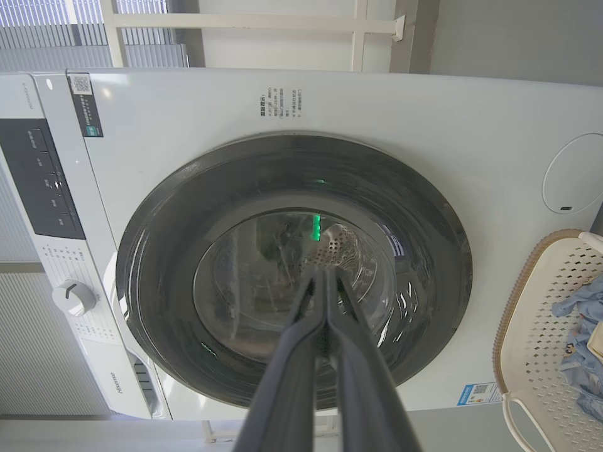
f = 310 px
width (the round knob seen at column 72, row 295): 5.0 centimeters.
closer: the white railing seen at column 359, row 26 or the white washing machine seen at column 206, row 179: The white washing machine.
